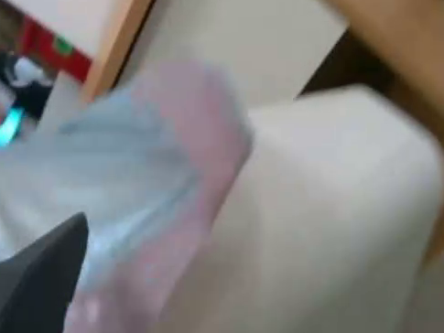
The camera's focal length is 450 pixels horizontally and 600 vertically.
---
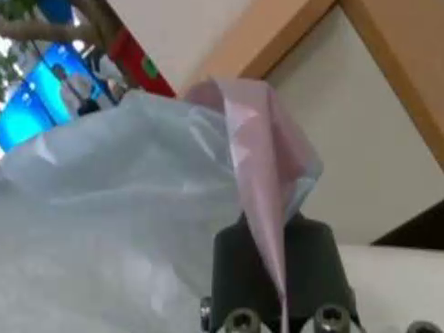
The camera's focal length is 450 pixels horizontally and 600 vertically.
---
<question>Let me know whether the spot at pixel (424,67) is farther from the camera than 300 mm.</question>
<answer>Yes.</answer>
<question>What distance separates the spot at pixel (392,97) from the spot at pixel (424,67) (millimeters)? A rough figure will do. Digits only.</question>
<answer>58</answer>
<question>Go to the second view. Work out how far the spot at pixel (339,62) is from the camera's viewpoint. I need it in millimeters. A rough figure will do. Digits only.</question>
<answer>349</answer>
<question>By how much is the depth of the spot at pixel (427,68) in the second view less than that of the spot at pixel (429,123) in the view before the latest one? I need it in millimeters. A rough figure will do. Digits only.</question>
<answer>177</answer>
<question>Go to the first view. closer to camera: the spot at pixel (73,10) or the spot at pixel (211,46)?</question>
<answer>spot at pixel (211,46)</answer>
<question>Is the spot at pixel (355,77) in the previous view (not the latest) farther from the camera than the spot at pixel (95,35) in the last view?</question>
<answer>No.</answer>
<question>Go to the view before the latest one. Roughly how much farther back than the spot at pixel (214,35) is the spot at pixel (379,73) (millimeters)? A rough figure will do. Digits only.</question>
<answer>293</answer>
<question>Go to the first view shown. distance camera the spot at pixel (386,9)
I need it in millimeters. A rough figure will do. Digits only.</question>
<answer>459</answer>
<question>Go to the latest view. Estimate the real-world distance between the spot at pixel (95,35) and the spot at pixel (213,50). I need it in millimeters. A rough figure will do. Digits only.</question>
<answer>664</answer>
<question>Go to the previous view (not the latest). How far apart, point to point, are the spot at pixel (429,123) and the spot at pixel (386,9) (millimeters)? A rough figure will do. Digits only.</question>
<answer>172</answer>
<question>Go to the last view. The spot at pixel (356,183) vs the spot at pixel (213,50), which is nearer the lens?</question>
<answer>spot at pixel (356,183)</answer>
